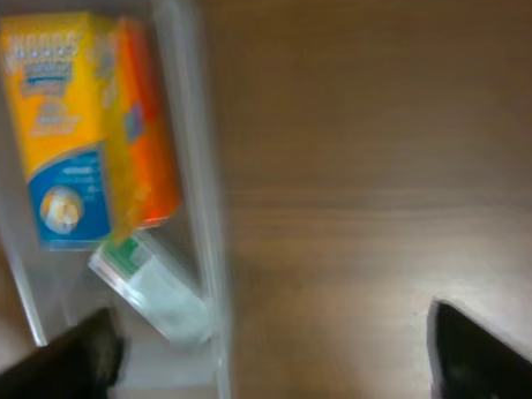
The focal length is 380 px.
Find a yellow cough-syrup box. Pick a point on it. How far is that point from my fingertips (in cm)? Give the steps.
Where the fingertips would meet: pixel (257, 327), depth ≈ 9.5 cm
Yellow cough-syrup box: pixel (55, 47), depth ≈ 21.6 cm
Forward = object depth - fingertip depth = 21.6 - 9.5 = 12.1 cm
Right of the fingertips ≈ -11.8 cm
Down from the fingertips ≈ -11.8 cm
Total distance = √(forward² + right² + down²) = √(12.1² + (-11.8)² + (-11.8)²) = 20.6 cm
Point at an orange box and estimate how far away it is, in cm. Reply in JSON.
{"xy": [152, 157], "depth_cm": 29.3}
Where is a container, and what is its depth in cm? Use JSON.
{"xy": [62, 291], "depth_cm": 36.2}
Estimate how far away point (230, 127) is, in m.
0.31
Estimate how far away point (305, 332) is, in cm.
35.8
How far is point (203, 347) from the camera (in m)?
0.37
